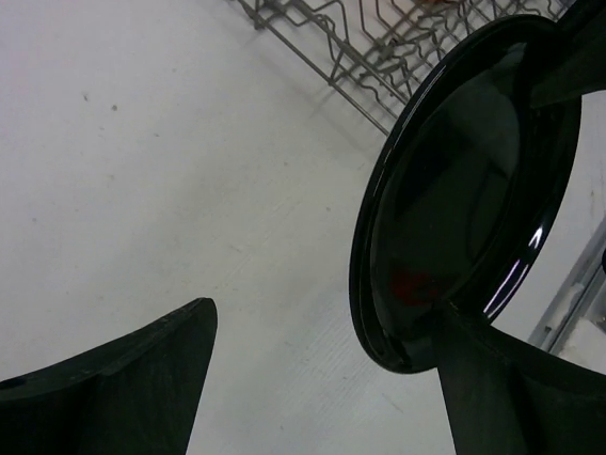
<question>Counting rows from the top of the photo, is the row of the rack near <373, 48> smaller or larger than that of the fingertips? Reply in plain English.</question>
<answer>The row number is smaller for the rack near <373, 48>.</answer>
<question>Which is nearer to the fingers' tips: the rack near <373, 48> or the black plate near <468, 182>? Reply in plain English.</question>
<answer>The hand is nearer to either the rack near <373, 48> or the black plate, and that one is the black plate.</answer>
